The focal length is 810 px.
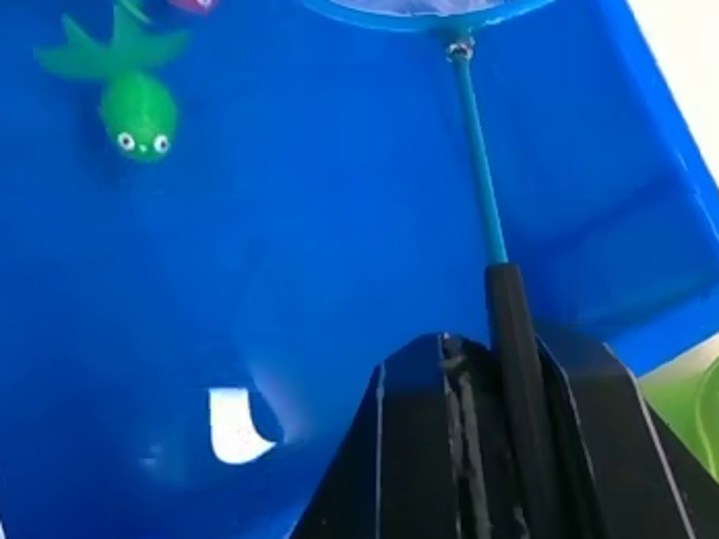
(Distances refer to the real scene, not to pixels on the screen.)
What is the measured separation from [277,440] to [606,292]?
3.87 inches

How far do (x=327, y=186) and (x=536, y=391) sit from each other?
0.549 ft

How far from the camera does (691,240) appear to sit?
0.659ft

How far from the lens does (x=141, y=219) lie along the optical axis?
212 millimetres

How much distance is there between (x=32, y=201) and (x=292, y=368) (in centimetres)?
7.6

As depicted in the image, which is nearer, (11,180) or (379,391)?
(379,391)

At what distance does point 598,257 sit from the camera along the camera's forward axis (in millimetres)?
225

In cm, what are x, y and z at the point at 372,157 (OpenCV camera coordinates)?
(0.4, -3.3, 24.2)

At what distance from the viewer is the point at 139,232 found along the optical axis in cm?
21.1

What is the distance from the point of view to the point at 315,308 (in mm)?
223

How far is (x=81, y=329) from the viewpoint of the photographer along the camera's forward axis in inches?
7.82

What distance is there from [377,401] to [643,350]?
12.4 centimetres

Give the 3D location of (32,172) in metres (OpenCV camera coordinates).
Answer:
(-0.079, -0.024, 0.205)

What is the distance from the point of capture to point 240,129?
0.230 m

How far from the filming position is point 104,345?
0.655 ft

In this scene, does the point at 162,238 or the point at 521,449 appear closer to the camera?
the point at 521,449

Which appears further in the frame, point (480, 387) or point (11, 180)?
point (11, 180)

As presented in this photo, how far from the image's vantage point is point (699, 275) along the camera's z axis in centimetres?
19.9

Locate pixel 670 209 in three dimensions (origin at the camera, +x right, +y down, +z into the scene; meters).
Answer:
(0.081, -0.016, 0.204)
